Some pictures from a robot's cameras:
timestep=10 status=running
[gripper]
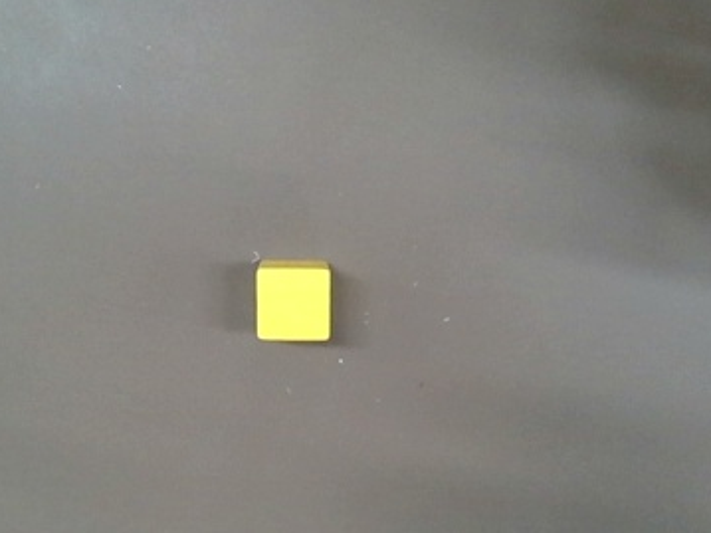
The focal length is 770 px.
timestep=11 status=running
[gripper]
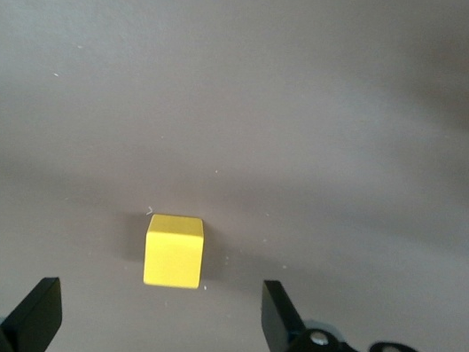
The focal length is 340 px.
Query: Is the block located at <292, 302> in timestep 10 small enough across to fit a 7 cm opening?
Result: yes
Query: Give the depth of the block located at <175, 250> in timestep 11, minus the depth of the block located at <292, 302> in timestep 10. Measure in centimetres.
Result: -22.3 cm
